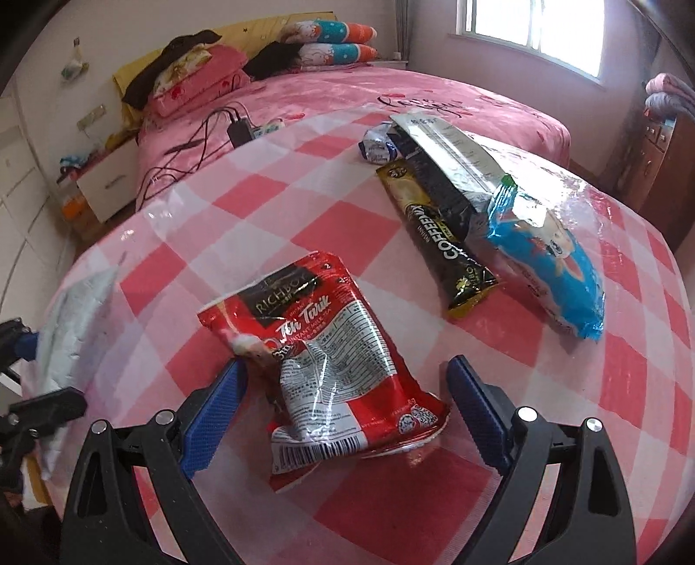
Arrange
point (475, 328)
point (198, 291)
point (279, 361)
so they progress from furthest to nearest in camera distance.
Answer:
1. point (198, 291)
2. point (475, 328)
3. point (279, 361)

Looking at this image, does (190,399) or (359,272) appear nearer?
(190,399)

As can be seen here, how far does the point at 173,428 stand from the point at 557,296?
0.179m

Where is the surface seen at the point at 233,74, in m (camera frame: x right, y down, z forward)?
(-0.727, -1.319, 1.141)

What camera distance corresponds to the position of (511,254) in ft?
0.395

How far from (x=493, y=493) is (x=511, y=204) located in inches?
5.94

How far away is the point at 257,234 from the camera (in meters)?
0.185

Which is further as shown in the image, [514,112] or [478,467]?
[514,112]

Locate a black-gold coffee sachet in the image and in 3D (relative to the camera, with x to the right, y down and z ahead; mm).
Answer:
(443, 244), at (54, -25, 147)

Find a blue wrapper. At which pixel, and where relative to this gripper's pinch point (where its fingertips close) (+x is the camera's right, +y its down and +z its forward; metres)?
(552, 270), offset (0.102, -0.046, -0.021)

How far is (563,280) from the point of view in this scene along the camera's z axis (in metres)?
0.106

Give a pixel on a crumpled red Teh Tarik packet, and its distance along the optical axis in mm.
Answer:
(322, 361), 105 mm

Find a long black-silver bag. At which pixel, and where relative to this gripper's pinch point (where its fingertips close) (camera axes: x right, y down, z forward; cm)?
[439, 148], offset (6.7, -14.3, 4.9)

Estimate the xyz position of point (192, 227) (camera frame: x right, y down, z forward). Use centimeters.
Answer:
(-13.7, -5.2, 19.9)

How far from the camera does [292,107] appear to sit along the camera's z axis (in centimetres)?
75.3

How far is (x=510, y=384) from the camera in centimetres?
11.0

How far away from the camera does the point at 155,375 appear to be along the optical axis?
0.120 metres

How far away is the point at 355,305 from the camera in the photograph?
118 millimetres

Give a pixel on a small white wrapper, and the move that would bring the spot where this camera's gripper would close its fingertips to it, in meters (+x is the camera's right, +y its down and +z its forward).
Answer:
(376, 146), offset (0.023, -0.169, 0.096)

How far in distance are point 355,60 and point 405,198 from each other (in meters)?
2.136

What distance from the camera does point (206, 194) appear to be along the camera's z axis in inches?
8.98

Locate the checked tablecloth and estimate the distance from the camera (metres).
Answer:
[269,204], 0.207 metres

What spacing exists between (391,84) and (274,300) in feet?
4.136
